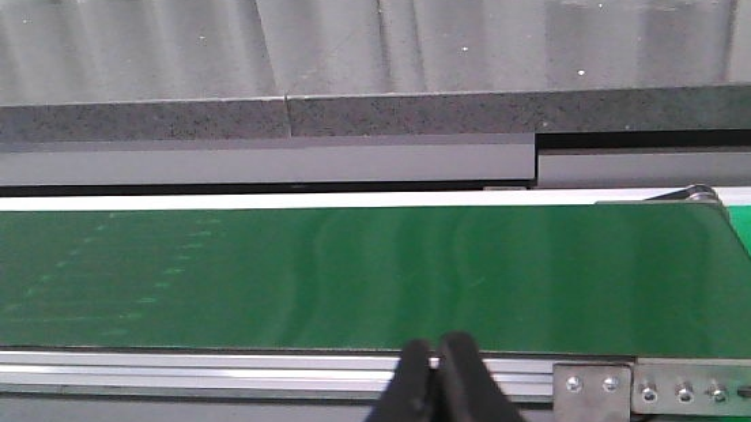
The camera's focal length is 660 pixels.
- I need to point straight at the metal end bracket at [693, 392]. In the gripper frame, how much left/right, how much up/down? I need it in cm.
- Right by 11.0 cm, down by 10.6 cm.
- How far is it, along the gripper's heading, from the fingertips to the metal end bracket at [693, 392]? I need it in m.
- 0.143 m.
